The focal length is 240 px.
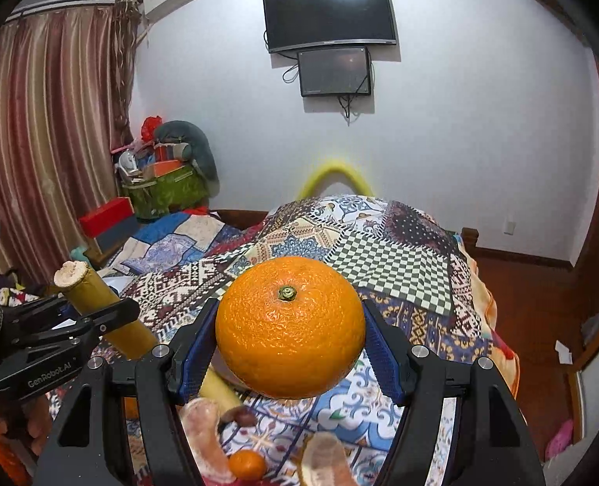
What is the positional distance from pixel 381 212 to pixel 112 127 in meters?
2.05

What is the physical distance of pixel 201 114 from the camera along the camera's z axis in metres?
1.47

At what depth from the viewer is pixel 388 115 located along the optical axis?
115.1cm

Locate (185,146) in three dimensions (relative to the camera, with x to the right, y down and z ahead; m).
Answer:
(-0.781, -0.671, 1.440)

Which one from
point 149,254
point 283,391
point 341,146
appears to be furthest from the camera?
point 341,146

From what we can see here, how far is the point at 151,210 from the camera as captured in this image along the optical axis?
1458 millimetres

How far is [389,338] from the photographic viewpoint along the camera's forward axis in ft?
0.27

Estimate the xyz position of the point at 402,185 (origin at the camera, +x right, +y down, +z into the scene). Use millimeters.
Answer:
(622, -348, 1337)

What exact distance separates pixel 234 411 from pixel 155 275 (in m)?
0.36

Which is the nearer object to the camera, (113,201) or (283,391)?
(283,391)

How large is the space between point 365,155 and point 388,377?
1420 mm

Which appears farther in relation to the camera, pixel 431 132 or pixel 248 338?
pixel 431 132

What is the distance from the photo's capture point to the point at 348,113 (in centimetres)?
121.8

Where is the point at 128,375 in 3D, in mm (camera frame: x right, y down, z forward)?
(-58, 46, 57)

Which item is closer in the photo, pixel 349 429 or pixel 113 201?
pixel 349 429

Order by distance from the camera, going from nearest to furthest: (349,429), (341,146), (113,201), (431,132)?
(349,429), (113,201), (431,132), (341,146)

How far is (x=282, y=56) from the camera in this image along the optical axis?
1.13m

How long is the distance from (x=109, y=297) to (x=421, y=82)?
4.883 feet

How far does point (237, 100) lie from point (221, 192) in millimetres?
721

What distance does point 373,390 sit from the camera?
23.5 centimetres

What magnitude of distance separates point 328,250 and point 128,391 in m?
0.50

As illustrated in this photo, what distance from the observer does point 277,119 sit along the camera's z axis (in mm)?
1362

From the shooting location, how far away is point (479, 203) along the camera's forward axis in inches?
47.24
